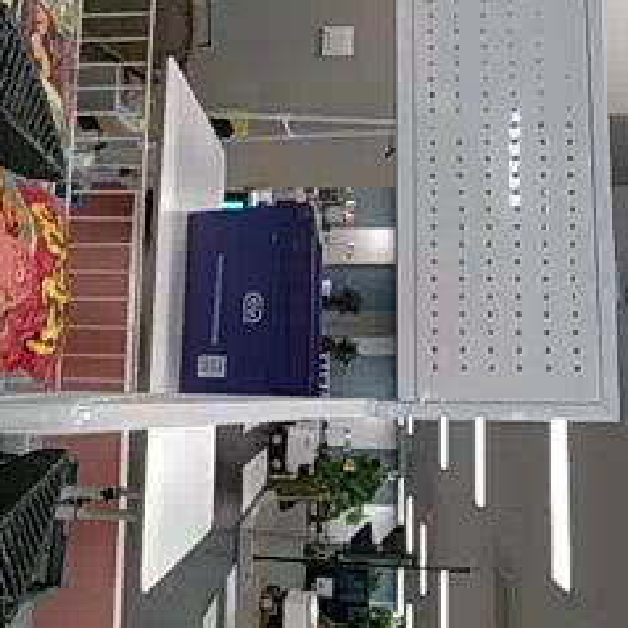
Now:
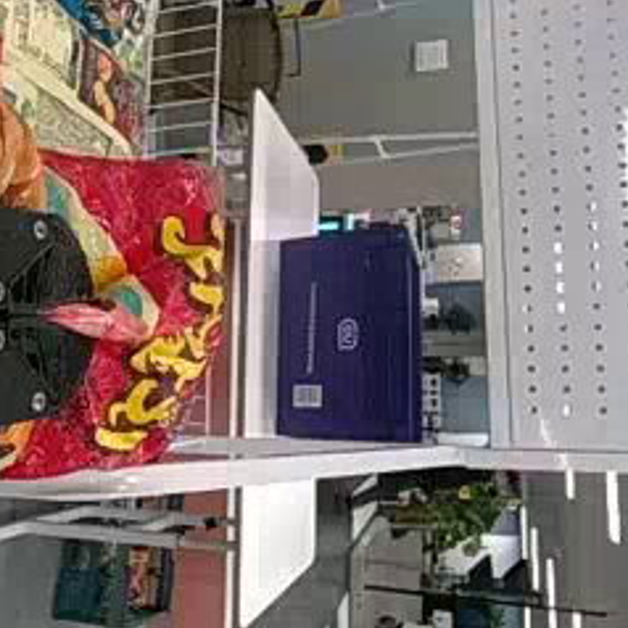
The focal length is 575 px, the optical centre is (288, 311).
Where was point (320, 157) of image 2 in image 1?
[226, 131]
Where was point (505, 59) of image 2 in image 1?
[422, 55]
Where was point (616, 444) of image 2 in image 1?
[500, 397]
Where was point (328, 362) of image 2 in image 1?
[233, 334]
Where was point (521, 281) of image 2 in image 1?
[428, 252]
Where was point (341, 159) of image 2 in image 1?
[247, 135]
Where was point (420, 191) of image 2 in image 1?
[322, 172]
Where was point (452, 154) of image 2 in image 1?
[354, 139]
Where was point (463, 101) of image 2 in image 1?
[365, 88]
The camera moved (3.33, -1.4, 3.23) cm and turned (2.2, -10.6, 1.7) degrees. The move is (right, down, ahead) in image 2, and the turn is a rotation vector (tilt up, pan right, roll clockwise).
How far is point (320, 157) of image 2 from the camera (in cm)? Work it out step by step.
In image 1: (226, 131)
Lens distortion: small
Without the rotation = (226, 131) rotated by (-2.2, 10.6, -1.7) degrees = (328, 156)
Parallax in x = 328 − 320 = 8 px, too small to triangulate
Estimated depth ≈ 234.8 cm
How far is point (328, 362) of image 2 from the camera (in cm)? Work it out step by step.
In image 1: (233, 334)
Lens distortion: small
Without the rotation = (233, 334) rotated by (-2.2, 10.6, -1.7) degrees = (341, 356)
Parallax in x = 341 − 328 = 13 px
Pixels from centre = 341 − 288 = 53 px
Depth = (focal length × move right − pixels from centre × move ahead) ÷ parallax = (575 × 3.33 − 53 × 3.23) ÷ 13 = (1914.75 − 171.19) ÷ 13 = 1743.56 ÷ 13 = 134.1 cm
